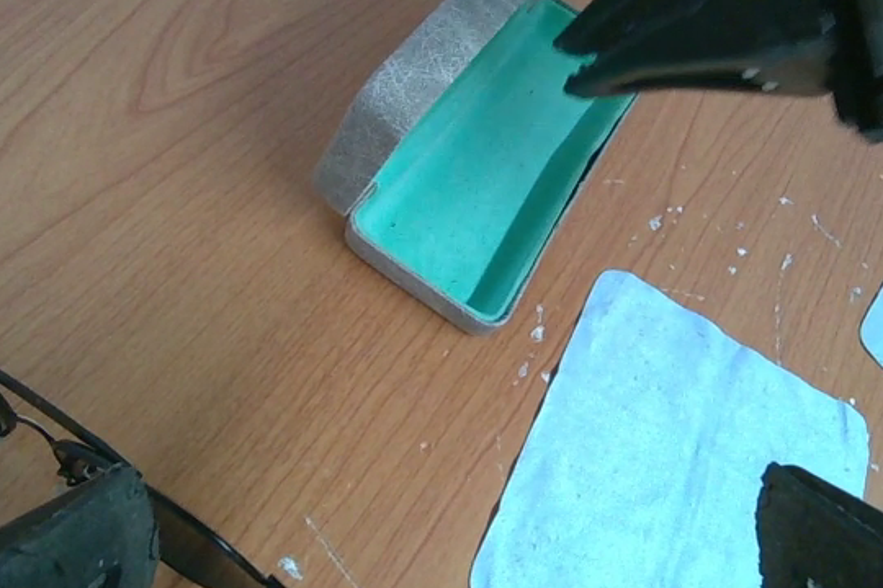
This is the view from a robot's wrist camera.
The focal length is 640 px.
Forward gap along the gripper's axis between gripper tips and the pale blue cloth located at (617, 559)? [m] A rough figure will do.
Roughly 0.08 meters.

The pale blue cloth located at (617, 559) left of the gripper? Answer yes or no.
No.

